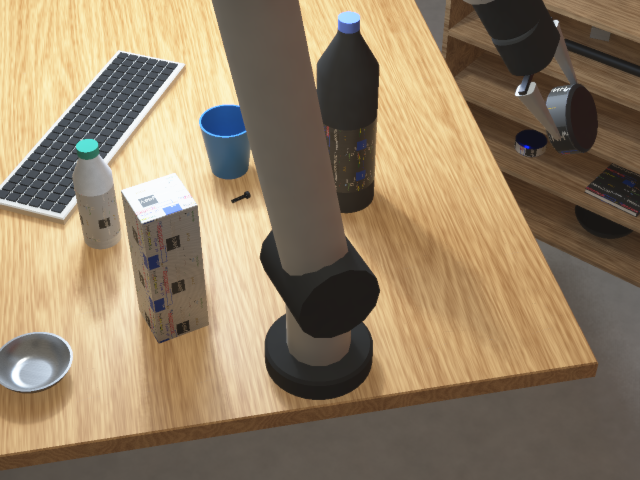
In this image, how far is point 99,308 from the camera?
5.055 feet

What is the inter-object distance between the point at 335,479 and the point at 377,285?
121.8 centimetres

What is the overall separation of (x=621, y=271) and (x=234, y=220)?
154.9cm

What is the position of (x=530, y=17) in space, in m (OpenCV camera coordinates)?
(0.235, -0.248, 1.255)

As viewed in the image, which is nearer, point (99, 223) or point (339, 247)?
point (339, 247)

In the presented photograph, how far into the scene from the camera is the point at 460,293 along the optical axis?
156.3 centimetres

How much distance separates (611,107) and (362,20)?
1.036 metres

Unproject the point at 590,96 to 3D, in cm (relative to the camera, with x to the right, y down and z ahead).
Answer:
(33.6, -17.8, 139.6)

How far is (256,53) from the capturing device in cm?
107.4

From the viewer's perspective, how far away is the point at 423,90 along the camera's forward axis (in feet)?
6.309

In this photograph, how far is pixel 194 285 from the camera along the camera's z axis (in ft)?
4.778

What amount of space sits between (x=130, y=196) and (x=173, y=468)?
1.233m

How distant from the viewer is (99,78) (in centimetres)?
191.8

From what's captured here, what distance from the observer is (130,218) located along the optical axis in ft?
4.577

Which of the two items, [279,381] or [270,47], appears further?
[279,381]

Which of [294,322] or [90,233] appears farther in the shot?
[90,233]

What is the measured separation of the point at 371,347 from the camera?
4.740 ft
